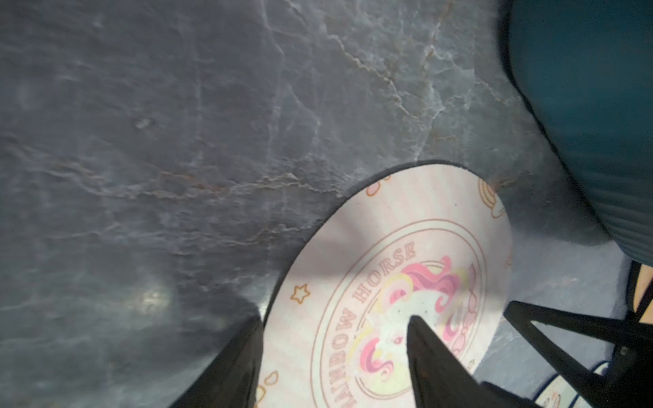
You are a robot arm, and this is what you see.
Is the pink coaster at pixel (409, 252) sitting left or right of the fingertips? Answer in JSON.
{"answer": "right"}
Given the gripper's current pointing direction, how far ahead of the fingertips is the pink coaster at pixel (409, 252) (millimeters)? Answer in JSON.
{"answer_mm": 32}
